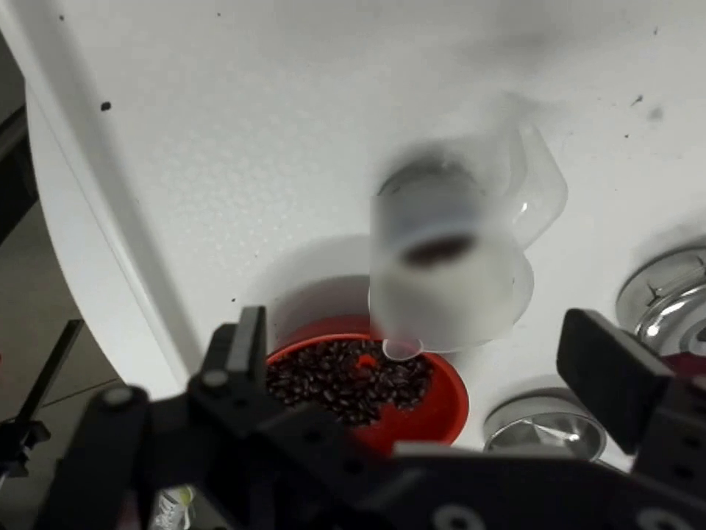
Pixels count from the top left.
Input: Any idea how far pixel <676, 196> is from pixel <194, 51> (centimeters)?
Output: 31.0 centimeters
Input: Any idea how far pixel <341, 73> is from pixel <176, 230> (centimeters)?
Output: 15.0 centimeters
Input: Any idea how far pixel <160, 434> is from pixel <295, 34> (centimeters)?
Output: 24.3 centimeters
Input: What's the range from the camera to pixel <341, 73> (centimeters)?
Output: 30.3 centimeters
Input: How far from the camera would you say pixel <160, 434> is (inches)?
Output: 4.1 inches
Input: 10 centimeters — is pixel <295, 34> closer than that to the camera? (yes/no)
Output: No
